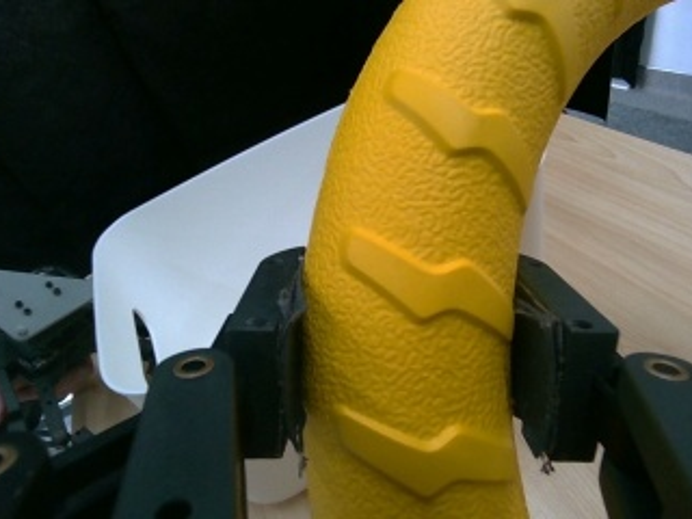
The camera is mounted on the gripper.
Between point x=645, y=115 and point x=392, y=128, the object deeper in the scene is point x=645, y=115.
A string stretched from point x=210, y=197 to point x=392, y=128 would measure 12.0 in.
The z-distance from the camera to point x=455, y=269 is 2.8 in.
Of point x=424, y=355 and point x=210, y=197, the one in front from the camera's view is point x=424, y=355.
